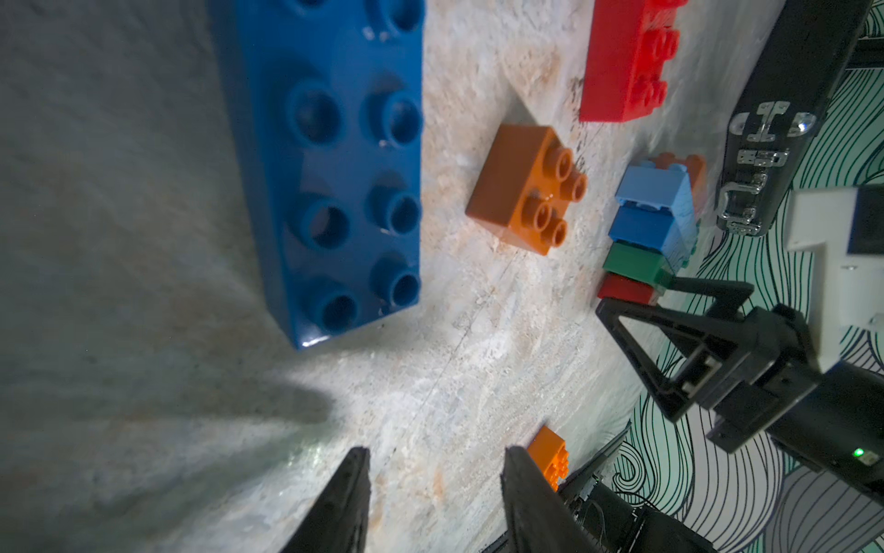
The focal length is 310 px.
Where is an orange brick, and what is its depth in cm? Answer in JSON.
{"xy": [529, 185], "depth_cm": 9.8}
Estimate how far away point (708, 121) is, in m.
0.295
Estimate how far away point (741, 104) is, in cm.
34.6
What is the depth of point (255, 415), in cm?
8.2
